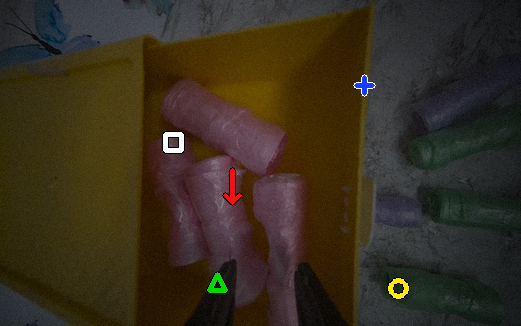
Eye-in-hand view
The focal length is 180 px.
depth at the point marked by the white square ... 14.2 cm.
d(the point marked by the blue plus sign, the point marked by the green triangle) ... 10.2 cm.
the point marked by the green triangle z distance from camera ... 7.7 cm.
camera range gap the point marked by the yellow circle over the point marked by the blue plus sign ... 13.8 cm.
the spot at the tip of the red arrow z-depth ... 12.9 cm.
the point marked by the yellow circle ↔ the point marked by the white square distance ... 28.8 cm.
